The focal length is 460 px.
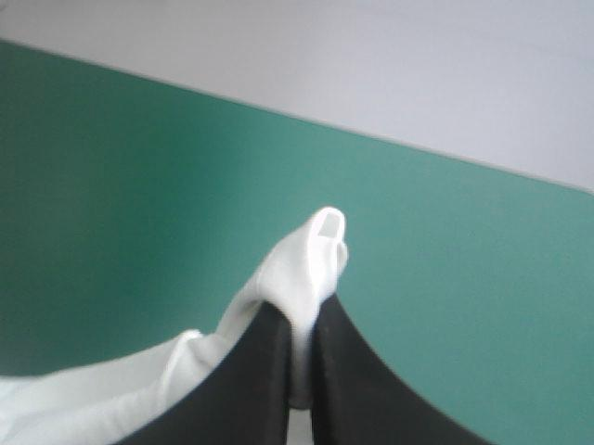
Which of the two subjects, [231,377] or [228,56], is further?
[228,56]

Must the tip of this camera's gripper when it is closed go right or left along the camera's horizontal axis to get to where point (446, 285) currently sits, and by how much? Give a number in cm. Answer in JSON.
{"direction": "right", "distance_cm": 17.9}

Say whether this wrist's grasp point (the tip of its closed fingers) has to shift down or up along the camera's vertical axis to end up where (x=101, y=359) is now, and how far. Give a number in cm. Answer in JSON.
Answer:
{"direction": "down", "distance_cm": 12.5}

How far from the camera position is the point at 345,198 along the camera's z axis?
1.990ft

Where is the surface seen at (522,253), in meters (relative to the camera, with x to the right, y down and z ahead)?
(0.288, 0.067, 0.585)

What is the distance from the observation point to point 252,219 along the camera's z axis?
22.57 inches

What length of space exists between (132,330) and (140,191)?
7.03 inches

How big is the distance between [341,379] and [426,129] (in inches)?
25.87

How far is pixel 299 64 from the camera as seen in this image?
0.734 meters

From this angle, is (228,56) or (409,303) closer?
(409,303)

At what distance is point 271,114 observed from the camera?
675 mm

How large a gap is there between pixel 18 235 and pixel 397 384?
0.559m

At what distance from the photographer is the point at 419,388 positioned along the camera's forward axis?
47.8cm

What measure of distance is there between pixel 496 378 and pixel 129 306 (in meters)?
0.398

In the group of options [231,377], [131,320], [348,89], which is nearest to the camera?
[231,377]

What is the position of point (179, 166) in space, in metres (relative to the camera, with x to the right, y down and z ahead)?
(-0.153, -0.046, 0.605)

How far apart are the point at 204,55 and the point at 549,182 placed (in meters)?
0.549

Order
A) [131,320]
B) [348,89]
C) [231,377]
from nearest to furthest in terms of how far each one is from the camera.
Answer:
[231,377] < [131,320] < [348,89]

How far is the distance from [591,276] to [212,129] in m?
0.529

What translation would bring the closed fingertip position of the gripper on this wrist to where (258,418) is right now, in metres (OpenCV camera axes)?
(-0.007, -0.002, -0.057)

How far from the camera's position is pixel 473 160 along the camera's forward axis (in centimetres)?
66.4

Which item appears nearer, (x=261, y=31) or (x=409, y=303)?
(x=409, y=303)

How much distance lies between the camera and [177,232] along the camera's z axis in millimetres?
551

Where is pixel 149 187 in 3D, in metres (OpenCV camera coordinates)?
(-0.184, -0.017, 0.581)

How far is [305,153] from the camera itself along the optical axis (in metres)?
0.642

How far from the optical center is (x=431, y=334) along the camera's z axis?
51.2 cm

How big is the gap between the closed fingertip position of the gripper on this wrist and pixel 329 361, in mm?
39
